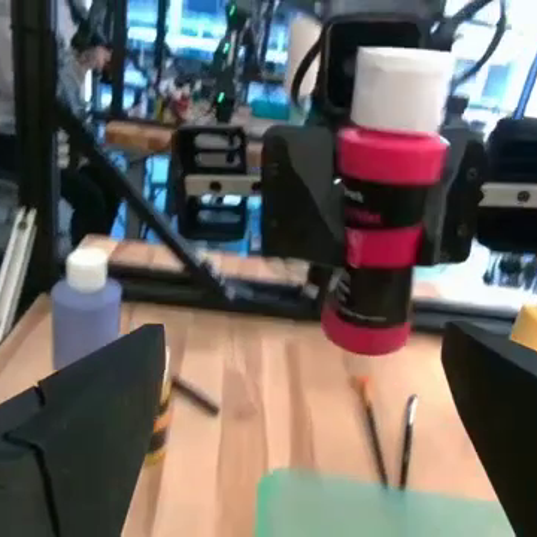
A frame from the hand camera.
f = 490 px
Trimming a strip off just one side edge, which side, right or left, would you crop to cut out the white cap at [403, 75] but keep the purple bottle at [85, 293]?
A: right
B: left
A
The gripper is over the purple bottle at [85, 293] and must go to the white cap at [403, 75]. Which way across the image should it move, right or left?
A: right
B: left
A
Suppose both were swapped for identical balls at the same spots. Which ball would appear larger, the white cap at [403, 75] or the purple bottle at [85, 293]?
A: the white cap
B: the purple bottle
A
